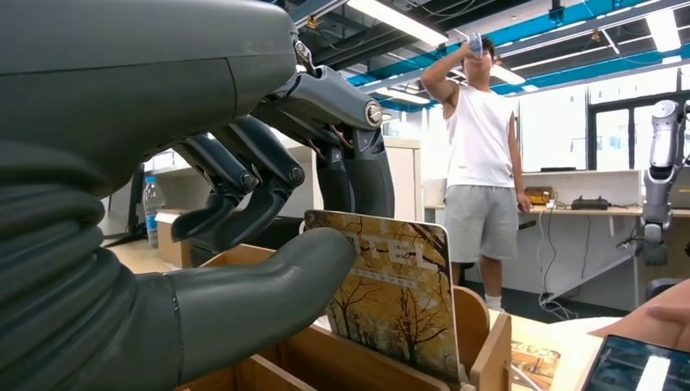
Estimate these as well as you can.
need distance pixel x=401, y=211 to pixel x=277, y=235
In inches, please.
distance from pixel x=401, y=211 to pixel x=277, y=235 is roughly 8.6 inches
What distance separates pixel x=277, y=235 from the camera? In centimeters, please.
From where the picture was taken, pixel x=277, y=235 is about 60.6 centimeters away.
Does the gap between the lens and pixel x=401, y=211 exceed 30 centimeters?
Yes.
